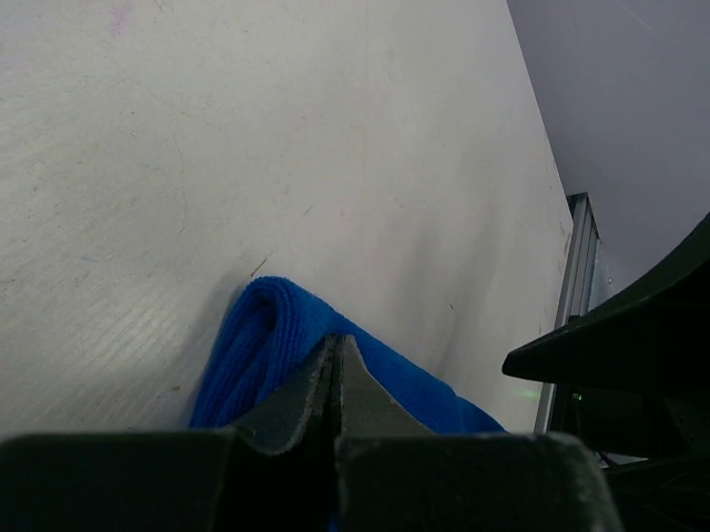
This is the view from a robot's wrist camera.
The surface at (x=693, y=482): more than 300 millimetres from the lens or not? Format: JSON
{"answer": false}
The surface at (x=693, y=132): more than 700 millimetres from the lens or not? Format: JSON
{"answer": false}
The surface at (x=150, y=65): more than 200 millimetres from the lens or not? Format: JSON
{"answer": false}
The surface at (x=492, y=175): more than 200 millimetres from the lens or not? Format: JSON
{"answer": true}
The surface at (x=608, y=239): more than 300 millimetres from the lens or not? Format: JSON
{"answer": true}
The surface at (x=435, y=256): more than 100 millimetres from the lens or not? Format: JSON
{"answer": true}
